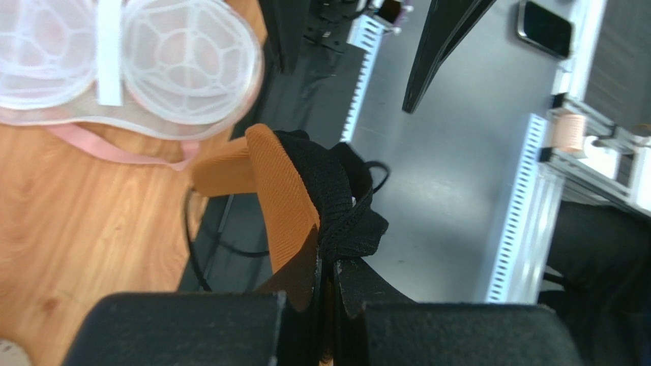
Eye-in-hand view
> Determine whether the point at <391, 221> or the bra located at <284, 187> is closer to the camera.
bra located at <284, 187>
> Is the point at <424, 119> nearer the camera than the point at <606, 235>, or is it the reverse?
point at <424, 119>
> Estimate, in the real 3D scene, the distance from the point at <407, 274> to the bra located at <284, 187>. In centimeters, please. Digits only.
41.6
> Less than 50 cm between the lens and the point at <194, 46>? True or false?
true
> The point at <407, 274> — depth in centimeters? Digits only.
51.3
